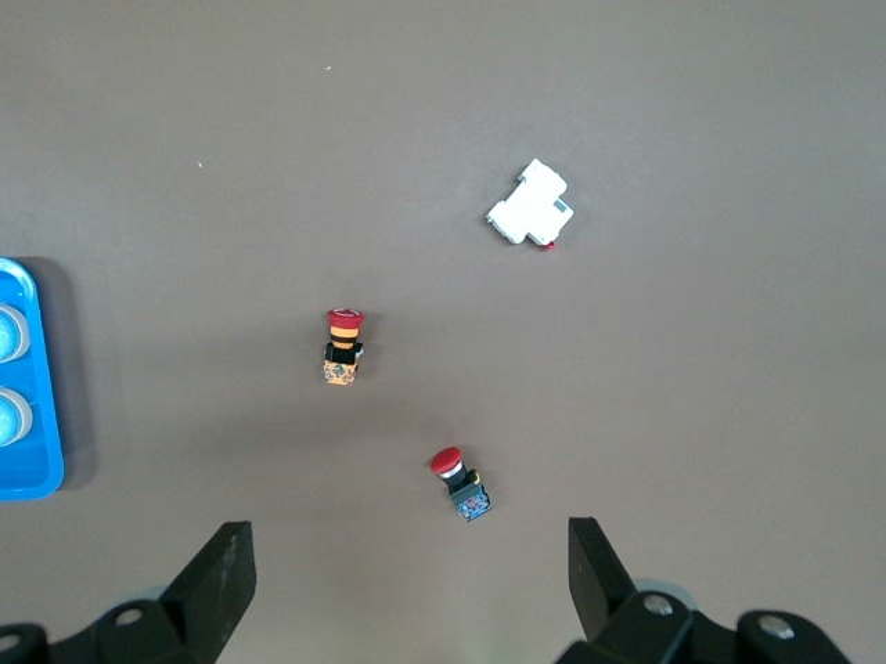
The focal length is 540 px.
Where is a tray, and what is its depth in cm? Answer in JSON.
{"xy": [35, 403], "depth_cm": 59.3}
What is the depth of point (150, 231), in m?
0.568
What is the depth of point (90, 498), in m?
0.615
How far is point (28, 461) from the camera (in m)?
0.601
